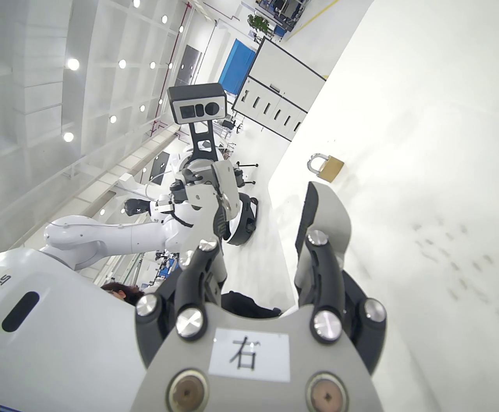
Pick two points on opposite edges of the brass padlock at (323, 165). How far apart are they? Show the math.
Physical size ≈ 4.1 cm
Edges: (318, 177), (329, 155)
Apparent size = √((329 − 318)² + (177 − 155)²) = 25 px
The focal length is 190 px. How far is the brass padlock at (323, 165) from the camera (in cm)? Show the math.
Distance = focal length × physical size / apparent size = 190 × 4.1 / 25 = 31.2 cm
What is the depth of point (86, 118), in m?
3.529
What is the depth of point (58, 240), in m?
0.426
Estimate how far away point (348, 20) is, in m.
2.192
